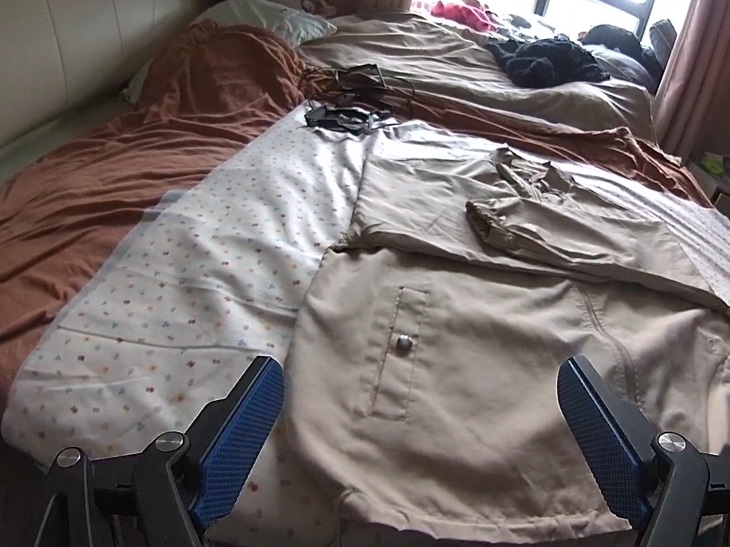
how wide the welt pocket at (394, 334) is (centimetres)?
It measures about 4.3 cm.

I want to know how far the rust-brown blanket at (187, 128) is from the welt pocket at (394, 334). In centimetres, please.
It comes to 60.9 cm.

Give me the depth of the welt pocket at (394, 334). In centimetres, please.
35.1 cm or so.

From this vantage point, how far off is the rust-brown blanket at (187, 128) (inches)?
Somewhere near 25.7 in.

